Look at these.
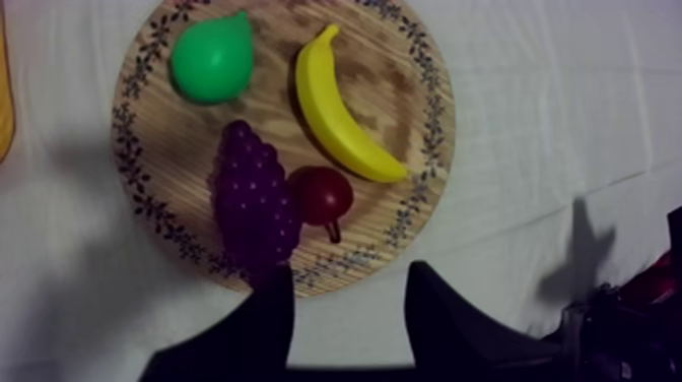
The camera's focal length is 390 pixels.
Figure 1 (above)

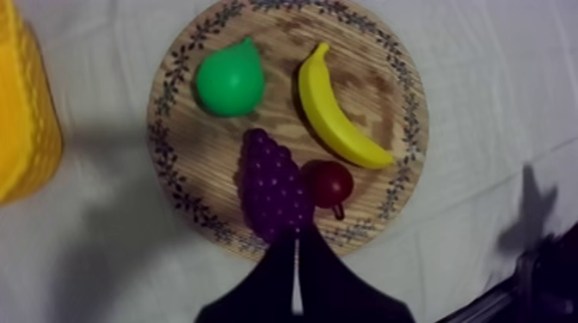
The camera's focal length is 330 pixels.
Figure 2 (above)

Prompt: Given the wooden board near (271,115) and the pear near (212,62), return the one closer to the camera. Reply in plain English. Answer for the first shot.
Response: Pretty sure it's the pear.

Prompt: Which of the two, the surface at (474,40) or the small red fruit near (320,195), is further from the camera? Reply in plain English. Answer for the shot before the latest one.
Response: The surface at (474,40) is farther.

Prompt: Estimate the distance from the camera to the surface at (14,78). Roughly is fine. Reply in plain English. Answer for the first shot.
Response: Estimated at 27cm.

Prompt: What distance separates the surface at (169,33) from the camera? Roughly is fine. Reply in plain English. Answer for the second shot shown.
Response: About 34cm.

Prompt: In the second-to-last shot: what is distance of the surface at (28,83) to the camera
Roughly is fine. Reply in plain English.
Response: Looks like 28cm.

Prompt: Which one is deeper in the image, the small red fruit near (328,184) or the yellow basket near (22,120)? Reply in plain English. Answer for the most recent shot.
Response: It would be the small red fruit.

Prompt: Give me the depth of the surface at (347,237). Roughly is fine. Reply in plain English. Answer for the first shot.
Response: About 36cm from the camera.

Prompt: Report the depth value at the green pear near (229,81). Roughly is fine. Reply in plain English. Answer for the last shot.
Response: The depth is 30cm.

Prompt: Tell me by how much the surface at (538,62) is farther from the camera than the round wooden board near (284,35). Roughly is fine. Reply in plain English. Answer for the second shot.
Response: Something like 8cm.

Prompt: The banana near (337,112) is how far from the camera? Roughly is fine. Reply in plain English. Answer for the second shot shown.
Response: 34cm from the camera.

